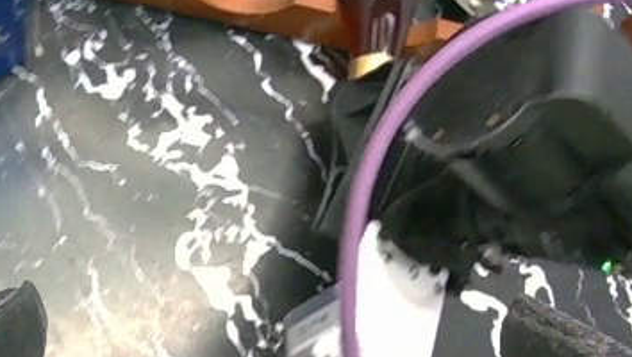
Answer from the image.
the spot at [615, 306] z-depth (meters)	0.513
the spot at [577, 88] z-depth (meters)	0.234
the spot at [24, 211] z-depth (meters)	0.406
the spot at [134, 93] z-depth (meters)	0.457
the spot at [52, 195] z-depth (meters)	0.415
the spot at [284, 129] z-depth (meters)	0.482
